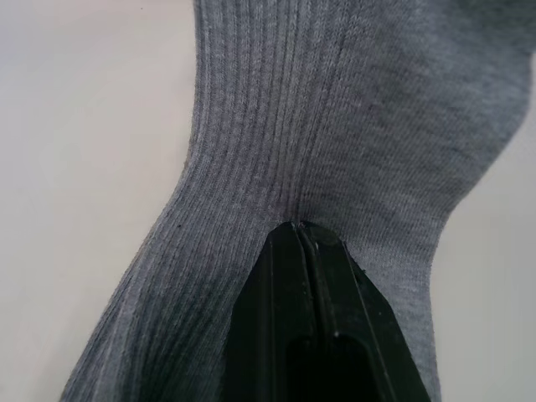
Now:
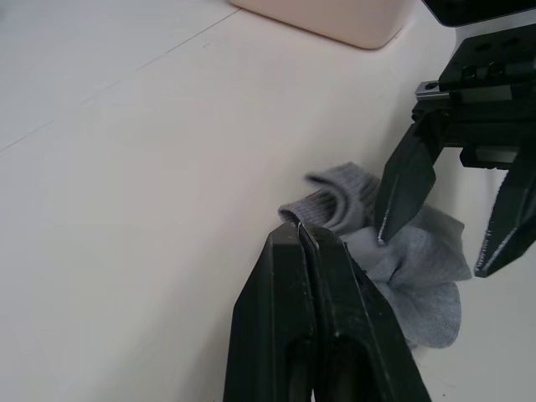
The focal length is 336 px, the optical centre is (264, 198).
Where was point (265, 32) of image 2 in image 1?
out of view
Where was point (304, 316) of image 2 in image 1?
on the gripper
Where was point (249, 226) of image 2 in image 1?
out of view
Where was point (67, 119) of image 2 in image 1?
out of view
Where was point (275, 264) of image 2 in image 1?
on the gripper
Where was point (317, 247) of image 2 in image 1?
on the gripper
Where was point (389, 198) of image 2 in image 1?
moved
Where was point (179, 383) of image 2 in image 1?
out of view
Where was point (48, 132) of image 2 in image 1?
out of view
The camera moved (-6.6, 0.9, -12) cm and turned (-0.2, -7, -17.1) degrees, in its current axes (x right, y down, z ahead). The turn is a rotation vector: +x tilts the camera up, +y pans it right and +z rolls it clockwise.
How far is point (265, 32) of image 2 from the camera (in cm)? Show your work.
Match in image 1: out of view, so can't triangulate
Depth: about 37.6 cm
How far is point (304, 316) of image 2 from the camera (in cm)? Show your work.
Match in image 1: it moves with the camera, so can't triangulate
Depth: about 5.9 cm
